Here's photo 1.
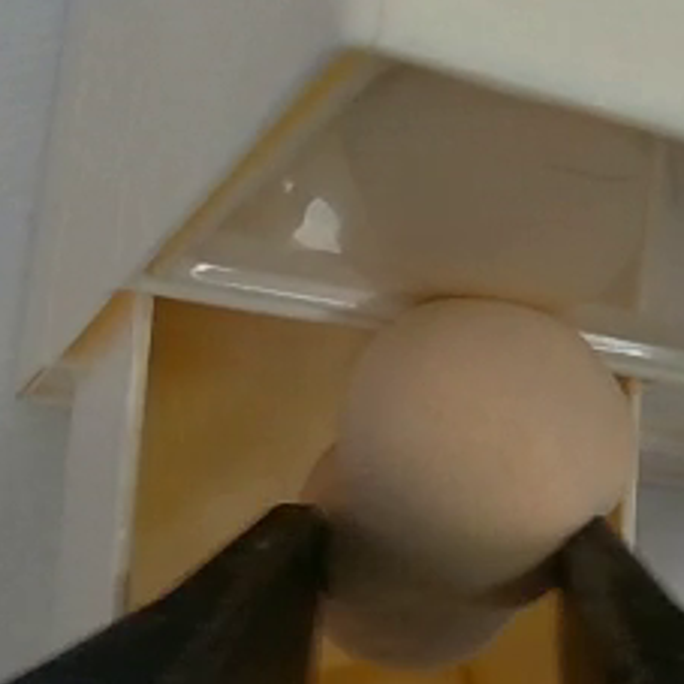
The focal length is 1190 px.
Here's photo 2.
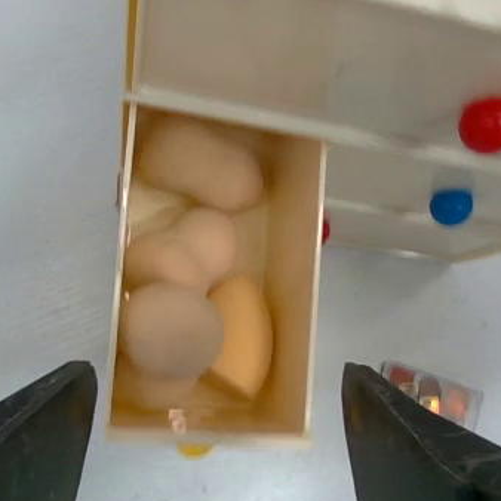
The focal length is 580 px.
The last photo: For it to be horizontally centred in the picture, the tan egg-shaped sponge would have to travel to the right.
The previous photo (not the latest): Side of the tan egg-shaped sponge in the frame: right.
